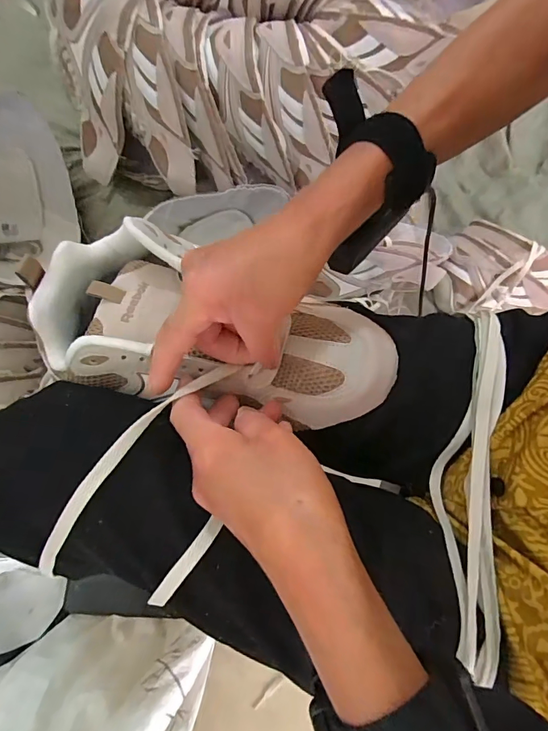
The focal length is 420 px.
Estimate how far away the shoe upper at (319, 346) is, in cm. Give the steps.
Edge pixels: (37, 288), (399, 363)
Physical size ≈ 25.2 cm
Size in the image = √((399 − 37)² + (363 − 288)²) = 370 px
Depth = focal length × physical size / size in the image = 420 × 25.2 / 370 = 28.6 cm
